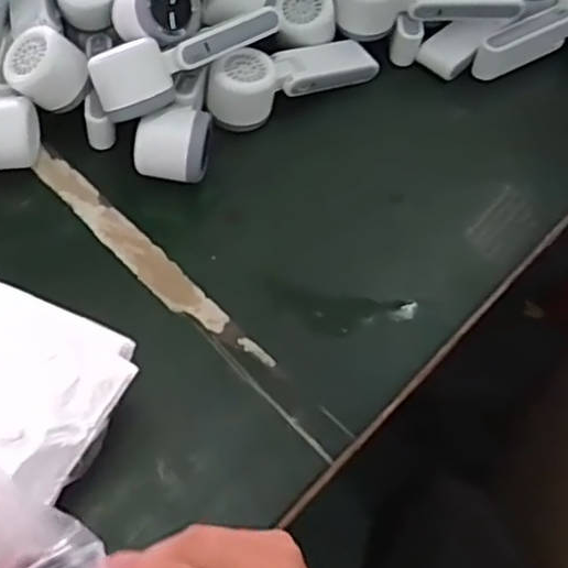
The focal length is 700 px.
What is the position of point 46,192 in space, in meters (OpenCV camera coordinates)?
(-0.192, -0.073, 0.547)

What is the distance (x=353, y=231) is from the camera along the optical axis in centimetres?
61.5

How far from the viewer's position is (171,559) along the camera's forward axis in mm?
323

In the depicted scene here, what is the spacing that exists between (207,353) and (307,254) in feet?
0.551

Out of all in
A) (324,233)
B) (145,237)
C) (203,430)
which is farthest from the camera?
(324,233)

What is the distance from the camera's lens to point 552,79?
2.333ft

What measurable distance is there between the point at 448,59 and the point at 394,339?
292mm

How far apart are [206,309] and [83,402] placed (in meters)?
0.125

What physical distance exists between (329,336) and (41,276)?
21.4 centimetres

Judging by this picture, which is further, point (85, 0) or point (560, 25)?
point (560, 25)

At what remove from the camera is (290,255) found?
638 millimetres

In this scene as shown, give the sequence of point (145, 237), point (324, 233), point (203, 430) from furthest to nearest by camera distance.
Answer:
point (324, 233) > point (145, 237) > point (203, 430)

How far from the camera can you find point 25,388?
42.3 centimetres

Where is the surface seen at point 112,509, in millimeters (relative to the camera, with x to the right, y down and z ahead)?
(-105, 133, 443)

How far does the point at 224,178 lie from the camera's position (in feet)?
1.893

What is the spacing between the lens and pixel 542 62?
71.1cm

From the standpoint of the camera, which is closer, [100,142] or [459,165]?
[100,142]

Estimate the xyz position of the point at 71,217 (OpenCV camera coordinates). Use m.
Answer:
(-0.169, -0.052, 0.540)

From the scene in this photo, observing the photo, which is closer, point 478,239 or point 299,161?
point 478,239

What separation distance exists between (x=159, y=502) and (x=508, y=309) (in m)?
1.102

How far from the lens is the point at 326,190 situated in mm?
622

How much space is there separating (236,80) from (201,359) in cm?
22.9

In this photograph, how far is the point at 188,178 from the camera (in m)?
0.546
